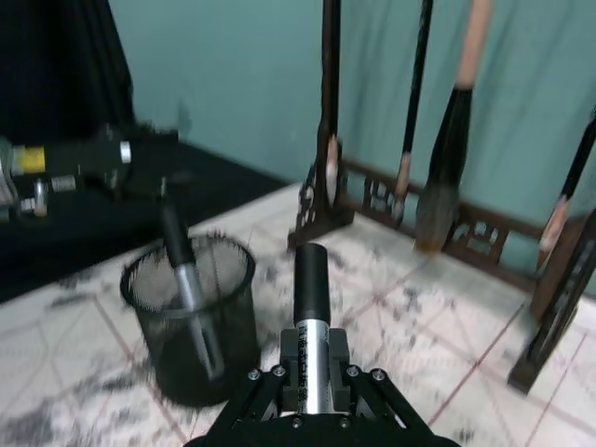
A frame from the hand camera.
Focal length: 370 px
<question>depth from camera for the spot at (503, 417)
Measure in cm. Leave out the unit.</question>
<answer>25</answer>
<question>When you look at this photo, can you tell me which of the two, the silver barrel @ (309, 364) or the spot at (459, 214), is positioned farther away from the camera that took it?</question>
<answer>spot at (459, 214)</answer>
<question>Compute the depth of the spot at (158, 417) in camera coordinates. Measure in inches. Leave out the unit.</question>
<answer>10</answer>
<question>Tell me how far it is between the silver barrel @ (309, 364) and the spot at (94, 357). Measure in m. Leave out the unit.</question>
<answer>0.24</answer>
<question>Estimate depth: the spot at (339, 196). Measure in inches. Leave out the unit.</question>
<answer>16</answer>
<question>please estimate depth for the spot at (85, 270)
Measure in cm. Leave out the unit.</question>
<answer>41</answer>
